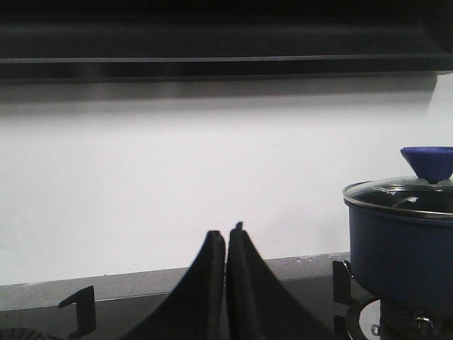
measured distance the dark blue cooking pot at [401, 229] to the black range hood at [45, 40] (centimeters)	49.1
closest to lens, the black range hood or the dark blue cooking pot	dark blue cooking pot
